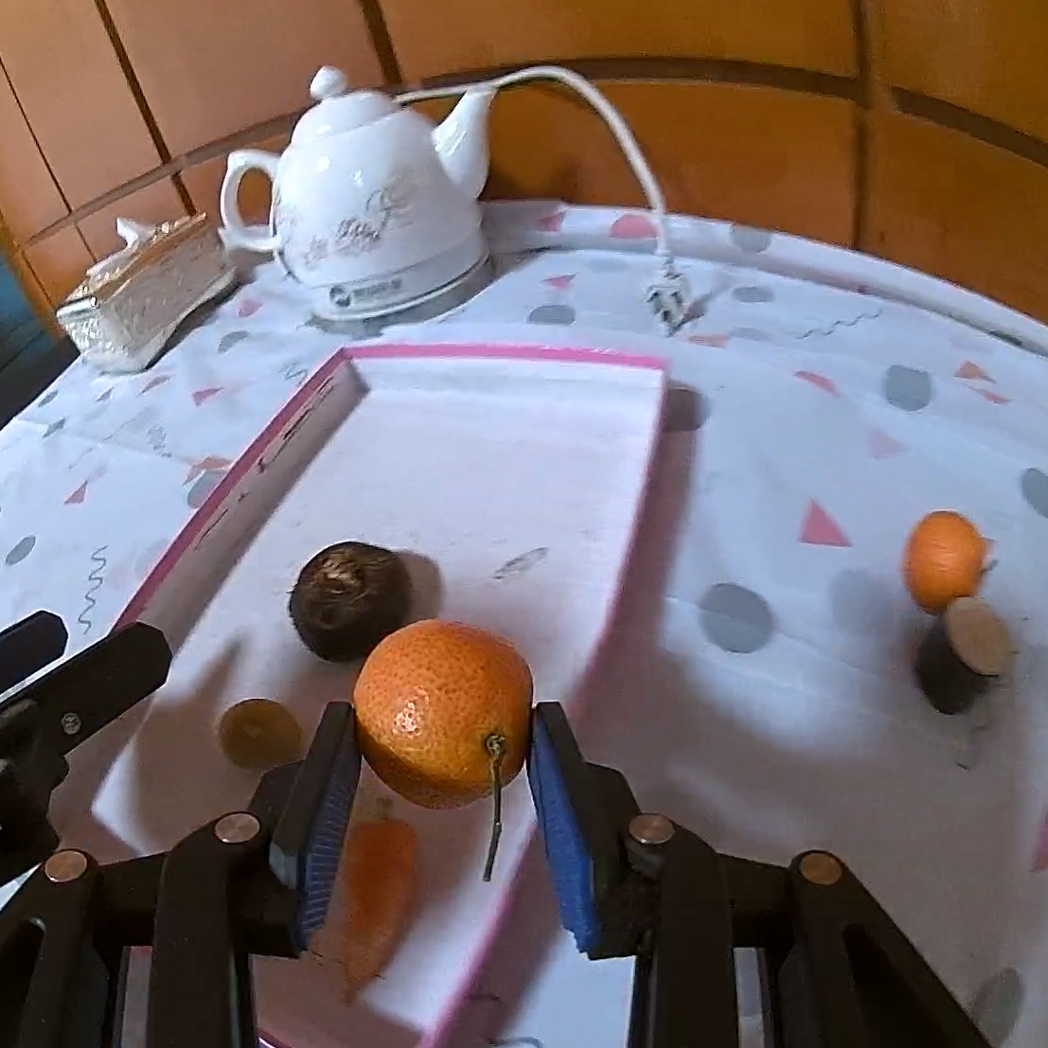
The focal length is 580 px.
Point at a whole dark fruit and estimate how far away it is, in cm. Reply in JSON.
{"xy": [351, 595], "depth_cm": 20.7}
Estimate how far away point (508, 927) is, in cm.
14.5
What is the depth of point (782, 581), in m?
0.196
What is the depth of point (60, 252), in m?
0.873
